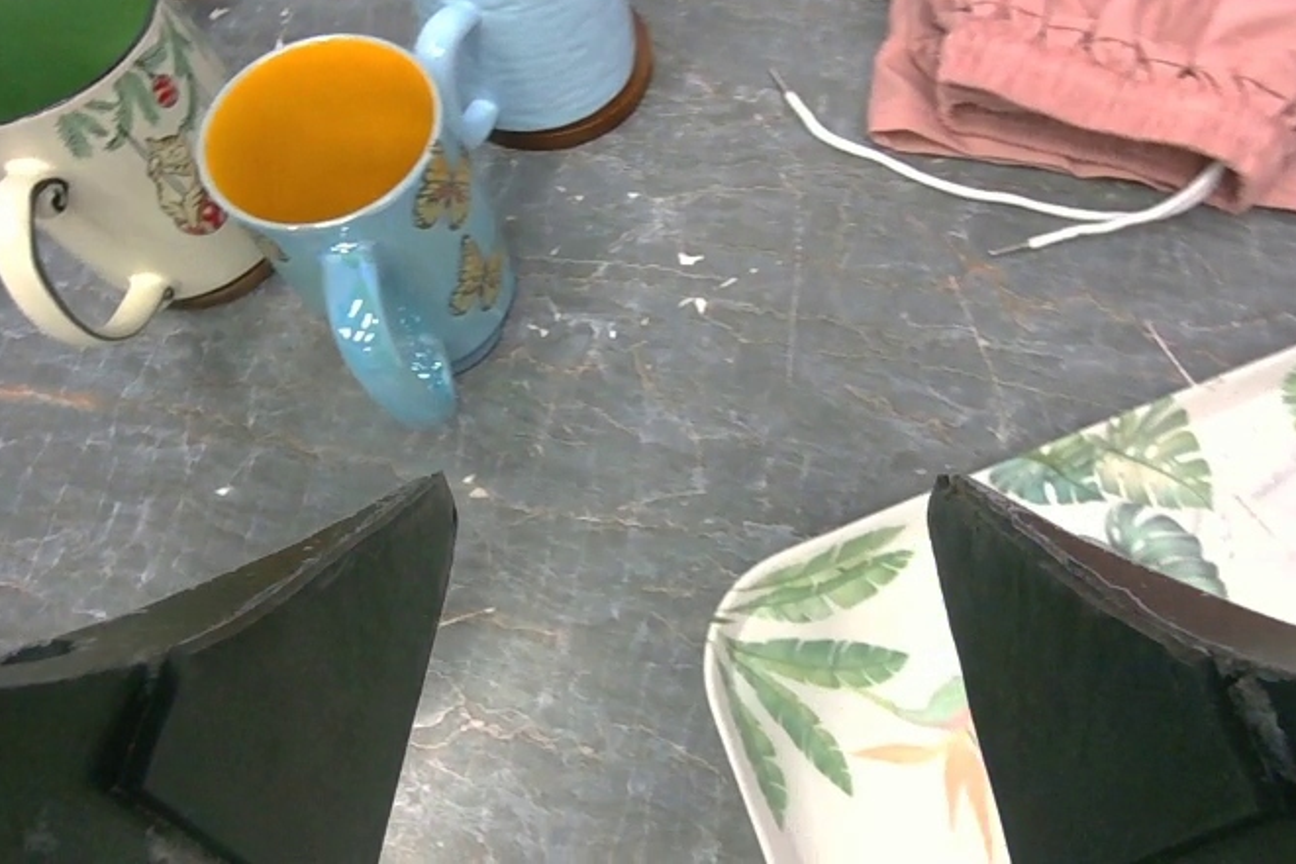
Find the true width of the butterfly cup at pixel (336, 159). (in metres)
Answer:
About 0.077 m.
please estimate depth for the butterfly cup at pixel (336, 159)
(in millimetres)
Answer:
The butterfly cup at pixel (336, 159) sits about 340 mm away.
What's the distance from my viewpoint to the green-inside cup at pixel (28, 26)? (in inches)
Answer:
The camera is 13.8 in from the green-inside cup at pixel (28, 26).
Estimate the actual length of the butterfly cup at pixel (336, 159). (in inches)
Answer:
5.4 in.
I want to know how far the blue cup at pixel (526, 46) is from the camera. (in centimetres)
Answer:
That's 36.7 cm.
